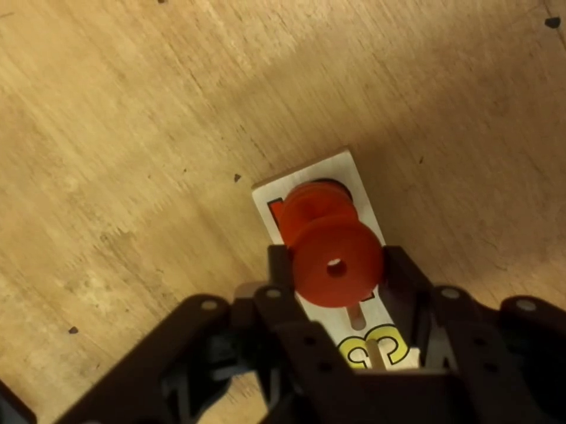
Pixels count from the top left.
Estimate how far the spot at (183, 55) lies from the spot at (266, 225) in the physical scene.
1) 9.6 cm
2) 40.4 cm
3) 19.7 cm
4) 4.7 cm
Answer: 1) 9.6 cm
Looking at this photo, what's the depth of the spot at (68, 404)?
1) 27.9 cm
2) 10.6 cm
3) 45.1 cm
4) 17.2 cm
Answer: 1) 27.9 cm
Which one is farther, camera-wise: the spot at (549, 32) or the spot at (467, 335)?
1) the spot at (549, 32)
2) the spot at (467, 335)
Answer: 1) the spot at (549, 32)
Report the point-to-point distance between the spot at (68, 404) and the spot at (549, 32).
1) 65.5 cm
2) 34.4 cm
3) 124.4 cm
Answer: 2) 34.4 cm
